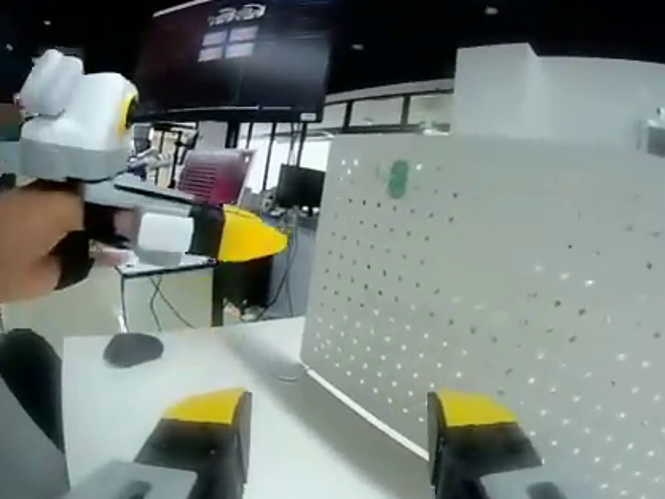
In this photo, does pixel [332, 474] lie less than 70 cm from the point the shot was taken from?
Yes

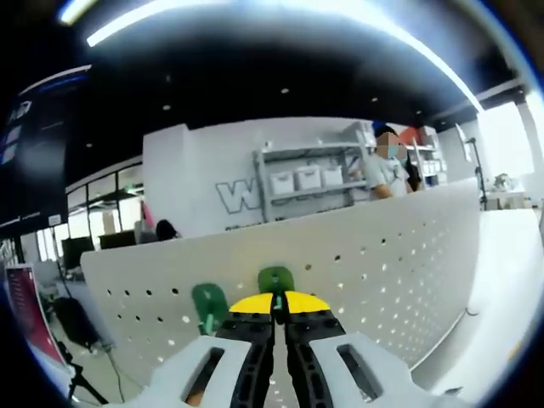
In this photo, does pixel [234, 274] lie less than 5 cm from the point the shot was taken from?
No

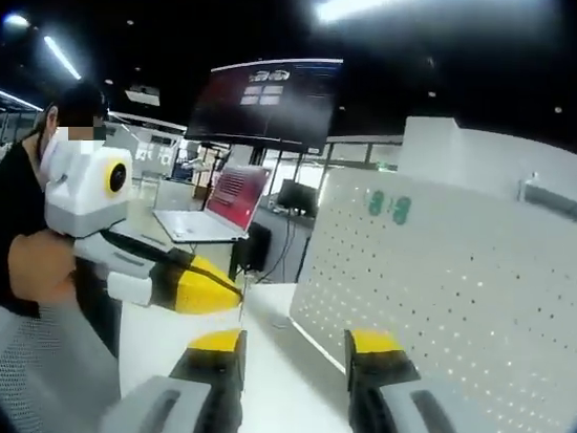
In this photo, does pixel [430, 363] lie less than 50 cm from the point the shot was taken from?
Yes

